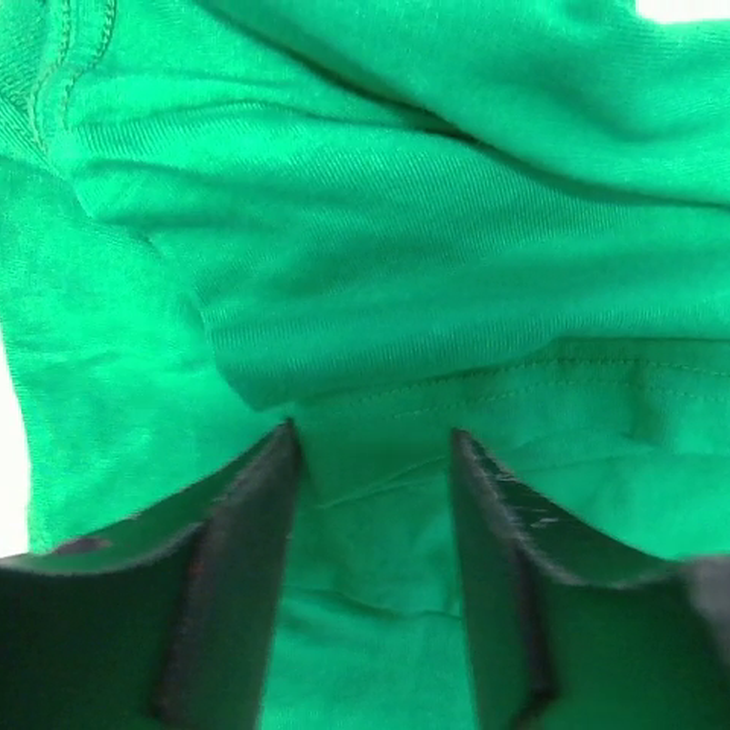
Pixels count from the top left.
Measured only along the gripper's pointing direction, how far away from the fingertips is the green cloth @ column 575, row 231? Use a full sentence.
Looking down the gripper's axis, the fingertips are behind the green cloth by 2.2 cm.

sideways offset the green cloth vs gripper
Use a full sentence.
With respect to the gripper tips, the lateral displacement of the green cloth is 4.4 cm to the right.

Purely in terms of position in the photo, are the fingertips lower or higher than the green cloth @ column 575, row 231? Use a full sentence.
The fingertips are lower in the photo.

